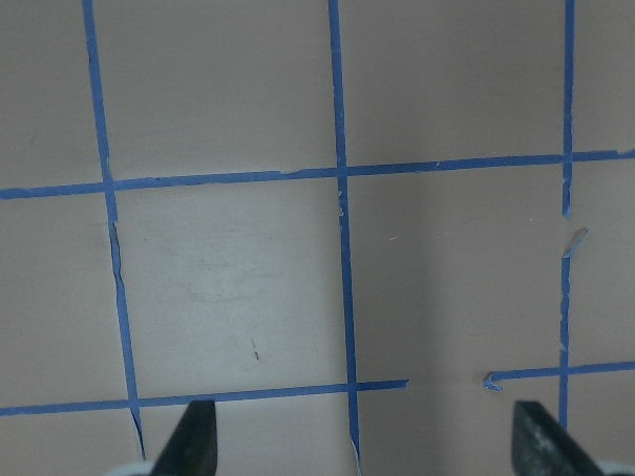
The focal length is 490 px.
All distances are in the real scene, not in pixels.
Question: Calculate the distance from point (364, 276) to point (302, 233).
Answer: 8.2cm

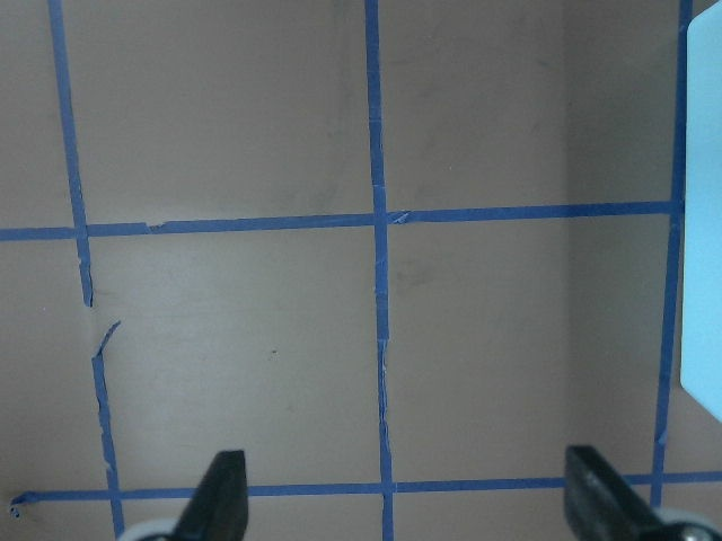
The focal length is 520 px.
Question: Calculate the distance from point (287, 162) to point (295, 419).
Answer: 22.2cm

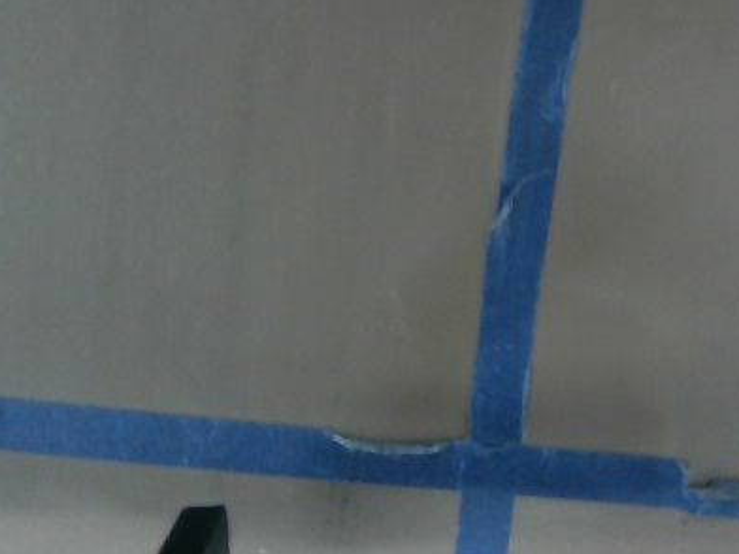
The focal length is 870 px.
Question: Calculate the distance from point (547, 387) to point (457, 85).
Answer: 5.8cm

